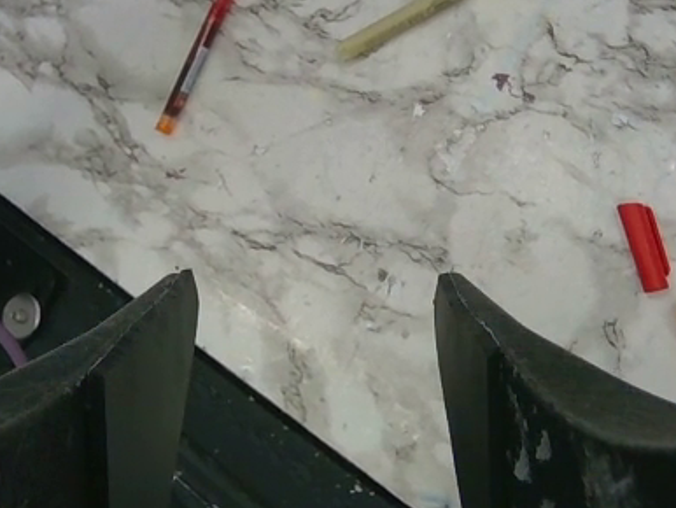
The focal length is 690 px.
The point at (x=368, y=470) sits 35.5 cm from the camera.
The z-distance from the camera to the point at (x=77, y=496) is 8.6 cm.
The point at (x=270, y=204) has a depth from the camera of 39.0 cm.
